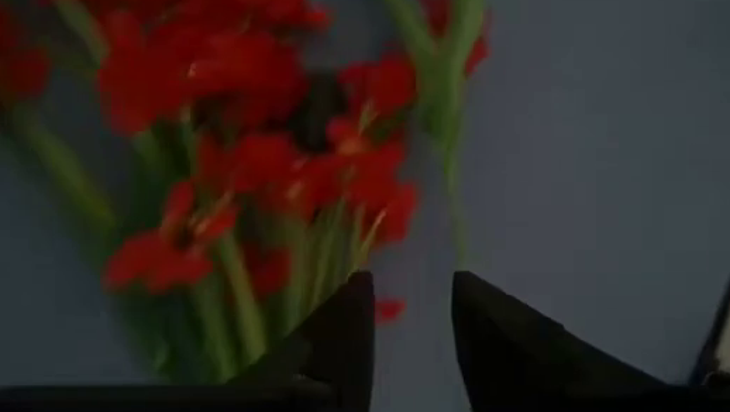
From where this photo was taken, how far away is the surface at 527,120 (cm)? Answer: 27.1 centimetres
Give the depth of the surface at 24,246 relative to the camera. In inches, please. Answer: 6.6 inches
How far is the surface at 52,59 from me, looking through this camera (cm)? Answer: 17.1 centimetres
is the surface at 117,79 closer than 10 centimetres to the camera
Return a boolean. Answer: false
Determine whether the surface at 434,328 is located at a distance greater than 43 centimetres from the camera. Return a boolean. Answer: false
